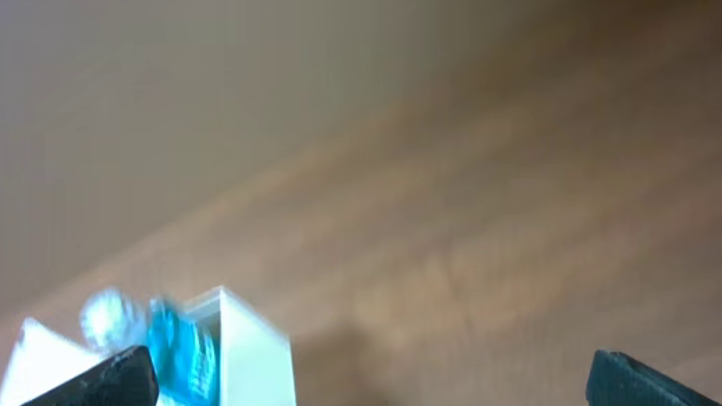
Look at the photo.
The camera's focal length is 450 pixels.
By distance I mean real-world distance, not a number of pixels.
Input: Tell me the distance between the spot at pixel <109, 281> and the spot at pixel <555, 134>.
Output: 62.1cm
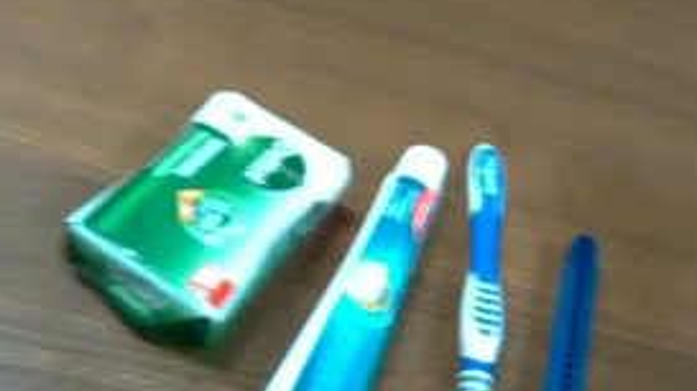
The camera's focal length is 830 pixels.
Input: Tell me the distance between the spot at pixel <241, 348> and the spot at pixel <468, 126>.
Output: 16.1cm
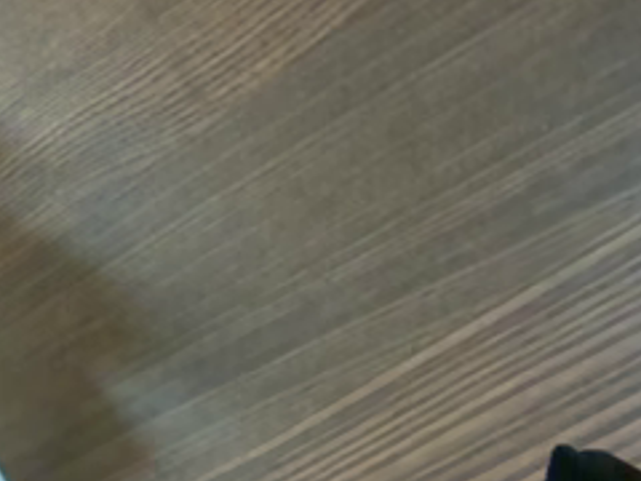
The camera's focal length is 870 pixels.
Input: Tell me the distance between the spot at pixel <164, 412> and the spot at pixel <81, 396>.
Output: 3.6cm
